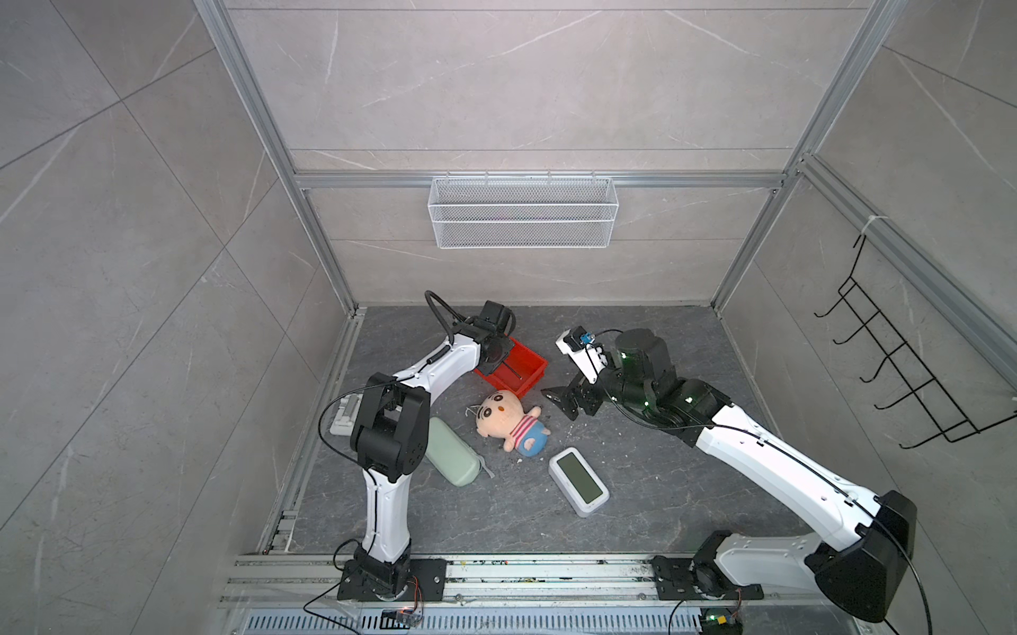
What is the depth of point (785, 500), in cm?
46.0
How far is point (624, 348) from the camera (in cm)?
55.1
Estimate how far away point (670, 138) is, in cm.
88.6
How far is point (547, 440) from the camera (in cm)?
91.1
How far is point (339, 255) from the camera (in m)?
1.13
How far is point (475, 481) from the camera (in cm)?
86.7
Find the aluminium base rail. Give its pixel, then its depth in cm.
(266, 594), 74.0 cm
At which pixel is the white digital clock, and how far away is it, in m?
(586, 492), 0.817 m
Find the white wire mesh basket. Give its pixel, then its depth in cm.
(569, 217), 90.4 cm
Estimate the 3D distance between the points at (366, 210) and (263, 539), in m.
0.82
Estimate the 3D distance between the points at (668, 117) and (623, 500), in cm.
84.9
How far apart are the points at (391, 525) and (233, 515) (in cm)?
41.0
